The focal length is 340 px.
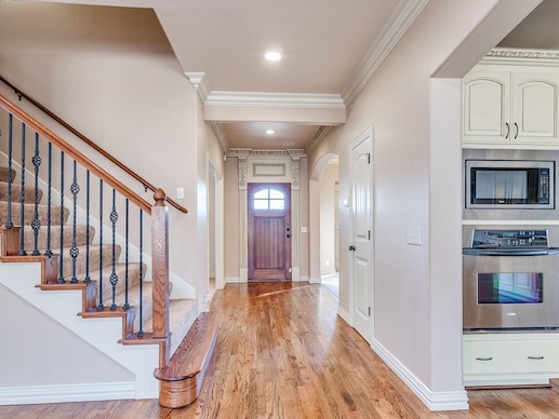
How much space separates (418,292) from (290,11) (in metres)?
2.09

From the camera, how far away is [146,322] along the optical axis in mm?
2487

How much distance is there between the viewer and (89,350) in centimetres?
220

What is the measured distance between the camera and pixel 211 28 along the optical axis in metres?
2.63

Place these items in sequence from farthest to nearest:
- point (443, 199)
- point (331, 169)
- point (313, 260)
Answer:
point (331, 169)
point (313, 260)
point (443, 199)

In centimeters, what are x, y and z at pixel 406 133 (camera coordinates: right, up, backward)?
(90, 54, -243)

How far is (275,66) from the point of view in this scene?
3276 millimetres

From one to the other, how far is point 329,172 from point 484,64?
19.1 feet

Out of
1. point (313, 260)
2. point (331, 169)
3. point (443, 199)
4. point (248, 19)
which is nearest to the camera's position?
point (443, 199)

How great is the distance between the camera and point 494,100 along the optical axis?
226 cm

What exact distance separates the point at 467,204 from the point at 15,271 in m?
2.91

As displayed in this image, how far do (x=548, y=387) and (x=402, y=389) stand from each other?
3.35 feet

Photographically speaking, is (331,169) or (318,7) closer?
(318,7)

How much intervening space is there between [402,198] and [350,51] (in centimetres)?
139

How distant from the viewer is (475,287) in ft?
7.16

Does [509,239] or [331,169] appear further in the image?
[331,169]

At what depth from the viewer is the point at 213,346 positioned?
9.90ft

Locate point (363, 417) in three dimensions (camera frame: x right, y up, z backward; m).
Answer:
(0.49, -1.21, -1.92)

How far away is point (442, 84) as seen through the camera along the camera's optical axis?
208 centimetres

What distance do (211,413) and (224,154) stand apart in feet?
16.8

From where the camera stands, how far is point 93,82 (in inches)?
136

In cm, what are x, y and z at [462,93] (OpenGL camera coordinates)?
(116, 73, -217)

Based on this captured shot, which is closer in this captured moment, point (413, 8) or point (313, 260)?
point (413, 8)
